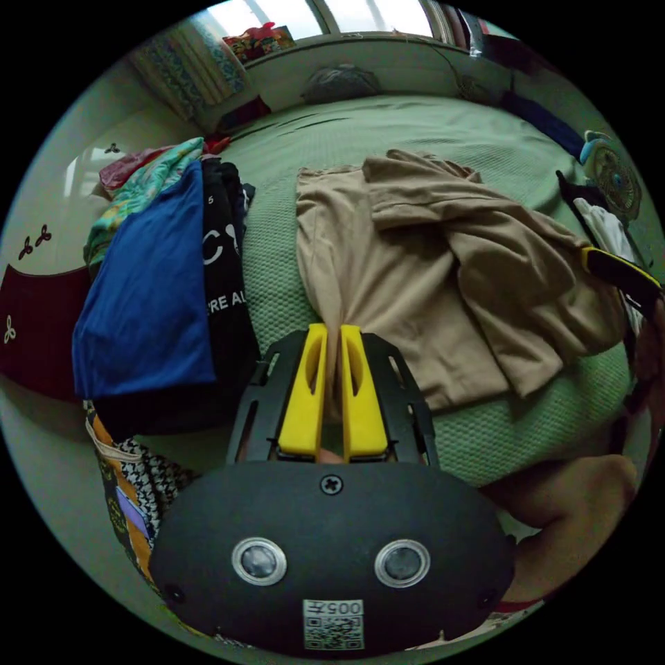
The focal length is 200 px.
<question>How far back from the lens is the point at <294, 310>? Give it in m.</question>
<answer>0.199 m</answer>
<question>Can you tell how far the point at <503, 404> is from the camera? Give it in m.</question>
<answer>0.131 m</answer>
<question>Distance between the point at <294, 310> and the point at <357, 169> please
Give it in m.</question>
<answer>0.251 m</answer>
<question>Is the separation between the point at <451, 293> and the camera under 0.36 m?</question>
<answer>Yes</answer>
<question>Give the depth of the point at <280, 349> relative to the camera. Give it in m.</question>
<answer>0.099 m</answer>
